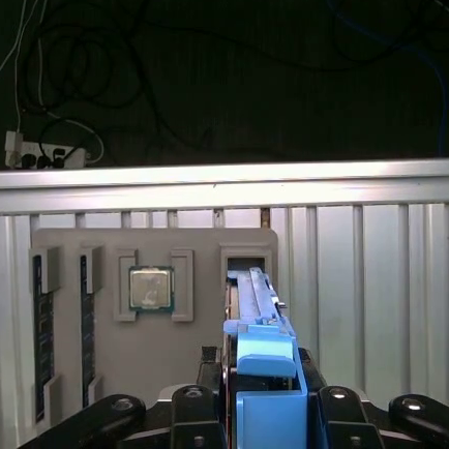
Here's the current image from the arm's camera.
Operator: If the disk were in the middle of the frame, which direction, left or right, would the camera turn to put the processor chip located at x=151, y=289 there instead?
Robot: left
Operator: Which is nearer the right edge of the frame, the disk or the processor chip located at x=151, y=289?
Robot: the disk
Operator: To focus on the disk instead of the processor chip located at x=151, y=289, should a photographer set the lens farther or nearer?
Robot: nearer
